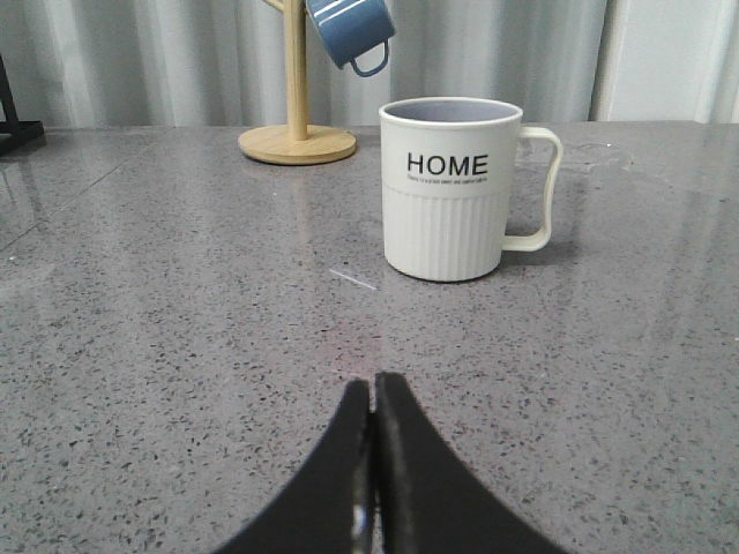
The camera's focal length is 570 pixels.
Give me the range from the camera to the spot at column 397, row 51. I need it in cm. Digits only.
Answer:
75.9
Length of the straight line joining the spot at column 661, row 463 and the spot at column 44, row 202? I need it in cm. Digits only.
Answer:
47.5
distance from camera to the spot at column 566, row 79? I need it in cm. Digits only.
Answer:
76.7
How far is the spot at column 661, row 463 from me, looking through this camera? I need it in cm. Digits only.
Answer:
21.4
